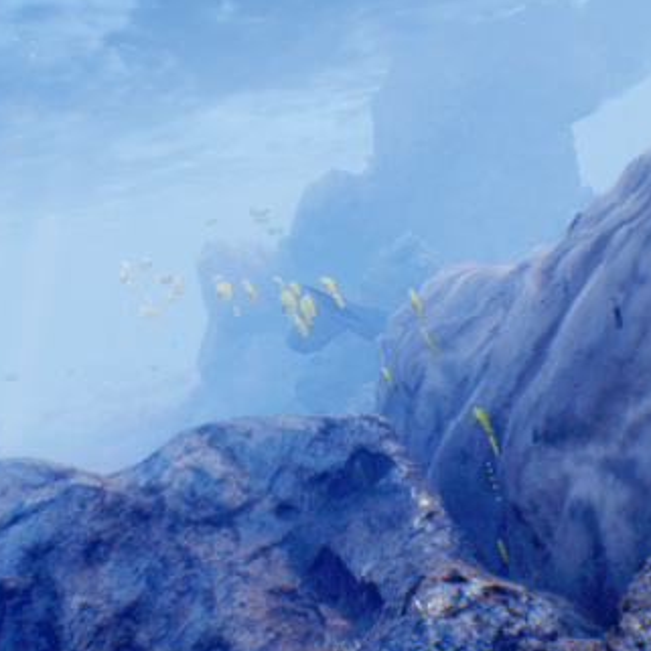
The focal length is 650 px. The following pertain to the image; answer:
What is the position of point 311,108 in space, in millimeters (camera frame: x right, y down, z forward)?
(-686, -11411, 33908)

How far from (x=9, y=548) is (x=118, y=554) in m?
0.78

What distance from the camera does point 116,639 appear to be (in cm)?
461

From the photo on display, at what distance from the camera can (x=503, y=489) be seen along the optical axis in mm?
4951

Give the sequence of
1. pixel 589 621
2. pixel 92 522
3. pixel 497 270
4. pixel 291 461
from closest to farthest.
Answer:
1. pixel 589 621
2. pixel 92 522
3. pixel 291 461
4. pixel 497 270

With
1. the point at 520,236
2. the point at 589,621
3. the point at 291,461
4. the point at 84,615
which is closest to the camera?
the point at 589,621

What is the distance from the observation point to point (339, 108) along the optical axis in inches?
1398

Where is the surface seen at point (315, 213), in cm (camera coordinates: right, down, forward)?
(-36, -443, 2560)

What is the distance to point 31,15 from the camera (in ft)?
54.3

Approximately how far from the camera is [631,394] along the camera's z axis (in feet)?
12.7

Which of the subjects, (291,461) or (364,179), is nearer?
(291,461)

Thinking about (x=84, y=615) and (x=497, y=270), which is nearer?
(x=84, y=615)

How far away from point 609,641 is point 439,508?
10.6 ft

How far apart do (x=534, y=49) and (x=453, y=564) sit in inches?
1053

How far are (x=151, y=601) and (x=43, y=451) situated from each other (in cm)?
2805

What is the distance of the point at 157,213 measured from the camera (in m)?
61.8

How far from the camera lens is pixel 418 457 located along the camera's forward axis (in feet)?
26.6

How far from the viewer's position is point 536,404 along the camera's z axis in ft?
15.8

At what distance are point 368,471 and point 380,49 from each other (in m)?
24.1

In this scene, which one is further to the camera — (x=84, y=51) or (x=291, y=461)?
(x=84, y=51)

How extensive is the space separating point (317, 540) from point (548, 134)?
2528 cm

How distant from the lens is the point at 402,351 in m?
8.92

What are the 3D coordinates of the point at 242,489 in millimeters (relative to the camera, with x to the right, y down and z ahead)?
(-729, 1457, 5829)
